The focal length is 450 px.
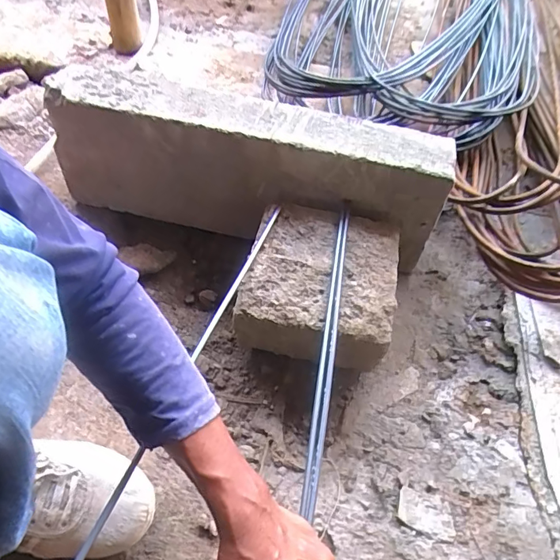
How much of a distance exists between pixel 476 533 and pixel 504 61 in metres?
1.134

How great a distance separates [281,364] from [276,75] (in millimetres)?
634

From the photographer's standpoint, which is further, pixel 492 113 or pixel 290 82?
pixel 290 82

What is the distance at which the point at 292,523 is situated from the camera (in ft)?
1.325

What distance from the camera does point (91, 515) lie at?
447 mm

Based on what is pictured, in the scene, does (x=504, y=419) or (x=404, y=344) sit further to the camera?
(x=404, y=344)

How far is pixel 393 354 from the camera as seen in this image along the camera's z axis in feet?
2.178

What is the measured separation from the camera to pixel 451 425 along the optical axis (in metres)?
0.595

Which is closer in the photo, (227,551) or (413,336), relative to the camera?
(227,551)

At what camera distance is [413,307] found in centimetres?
71.4

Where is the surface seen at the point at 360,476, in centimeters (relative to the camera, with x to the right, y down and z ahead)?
(10.2, 24.8, 57.0)

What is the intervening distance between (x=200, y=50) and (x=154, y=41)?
114mm

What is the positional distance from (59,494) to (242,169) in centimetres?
46.2

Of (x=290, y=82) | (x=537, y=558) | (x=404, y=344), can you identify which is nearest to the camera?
(x=537, y=558)

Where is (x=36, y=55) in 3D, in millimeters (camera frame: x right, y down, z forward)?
(-548, -505, 1016)

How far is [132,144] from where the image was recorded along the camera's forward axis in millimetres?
664

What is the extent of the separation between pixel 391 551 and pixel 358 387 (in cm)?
20.2

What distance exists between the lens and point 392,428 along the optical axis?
1.965 ft

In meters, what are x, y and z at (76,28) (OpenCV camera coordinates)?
(-0.508, -0.627, 1.129)

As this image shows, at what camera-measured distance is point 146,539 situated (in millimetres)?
492

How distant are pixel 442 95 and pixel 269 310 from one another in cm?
79.7

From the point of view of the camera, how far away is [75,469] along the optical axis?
0.466 metres

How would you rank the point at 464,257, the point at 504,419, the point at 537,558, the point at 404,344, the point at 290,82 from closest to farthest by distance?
the point at 537,558
the point at 504,419
the point at 404,344
the point at 464,257
the point at 290,82
